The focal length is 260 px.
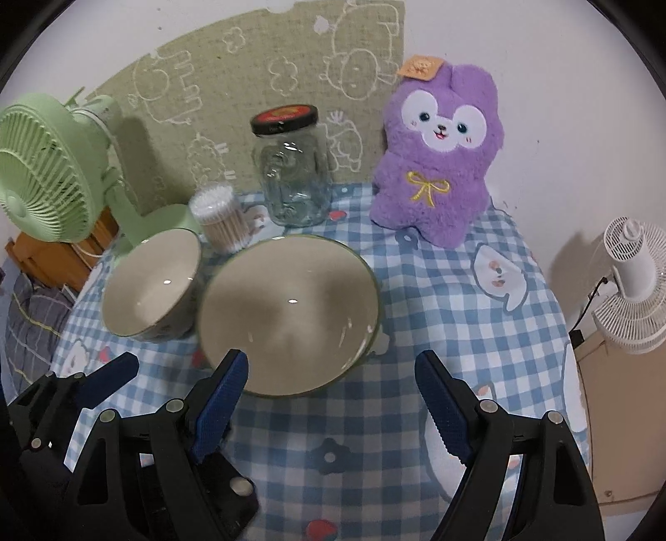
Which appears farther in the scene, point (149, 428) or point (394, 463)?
point (394, 463)

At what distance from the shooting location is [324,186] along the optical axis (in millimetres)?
288

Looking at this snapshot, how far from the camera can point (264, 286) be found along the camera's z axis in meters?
0.206

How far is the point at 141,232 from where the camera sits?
11.64 inches

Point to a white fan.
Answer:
(633, 274)

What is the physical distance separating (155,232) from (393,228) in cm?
34.2

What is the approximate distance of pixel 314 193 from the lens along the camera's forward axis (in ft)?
0.913

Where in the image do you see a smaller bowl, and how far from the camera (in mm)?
[150, 283], 233 mm

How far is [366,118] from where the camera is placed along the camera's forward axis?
280mm

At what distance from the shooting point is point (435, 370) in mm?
93

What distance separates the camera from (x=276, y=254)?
20.3cm

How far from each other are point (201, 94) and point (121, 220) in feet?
0.679

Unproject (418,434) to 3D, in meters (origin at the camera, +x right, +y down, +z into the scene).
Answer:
(0.067, 0.114, 0.165)

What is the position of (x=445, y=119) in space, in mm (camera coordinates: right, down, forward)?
(113, -166, 197)

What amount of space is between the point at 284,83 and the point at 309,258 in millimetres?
237

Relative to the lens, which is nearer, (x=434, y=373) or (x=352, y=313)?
(x=434, y=373)

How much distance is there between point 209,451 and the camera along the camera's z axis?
0.216 ft

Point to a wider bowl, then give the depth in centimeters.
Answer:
[287,312], 21.0 centimeters

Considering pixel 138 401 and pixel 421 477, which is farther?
pixel 138 401

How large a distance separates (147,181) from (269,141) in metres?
0.295
